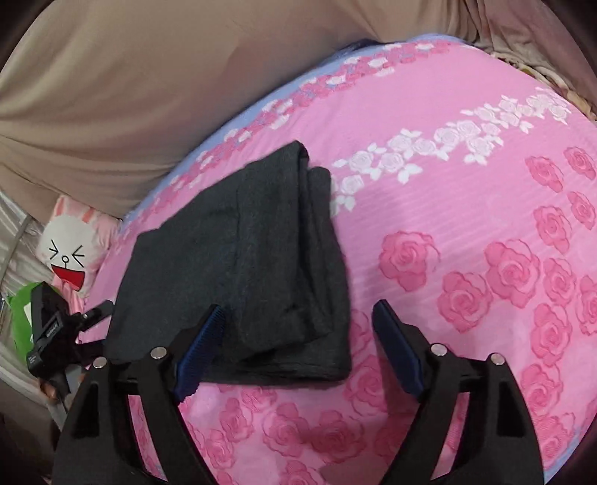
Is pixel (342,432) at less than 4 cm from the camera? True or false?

false

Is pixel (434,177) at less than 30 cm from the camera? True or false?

true

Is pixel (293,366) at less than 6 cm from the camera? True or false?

false

